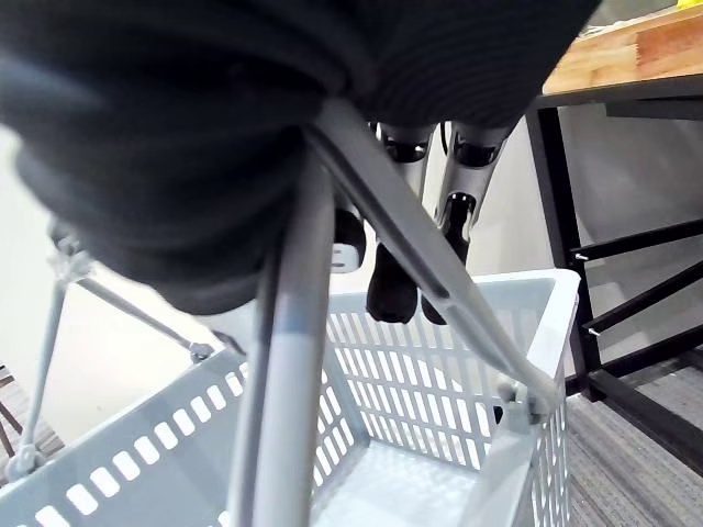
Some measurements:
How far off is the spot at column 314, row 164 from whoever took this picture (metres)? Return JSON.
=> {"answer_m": 0.061}
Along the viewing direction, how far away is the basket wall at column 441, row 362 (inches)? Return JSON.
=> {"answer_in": 11.5}
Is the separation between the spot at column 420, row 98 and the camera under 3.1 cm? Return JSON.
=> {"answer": false}
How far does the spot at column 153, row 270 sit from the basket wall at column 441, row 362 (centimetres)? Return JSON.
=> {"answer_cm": 27.2}
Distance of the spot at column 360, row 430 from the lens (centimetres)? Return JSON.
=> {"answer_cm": 37.7}
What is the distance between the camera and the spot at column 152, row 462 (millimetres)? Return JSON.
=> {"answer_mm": 267}
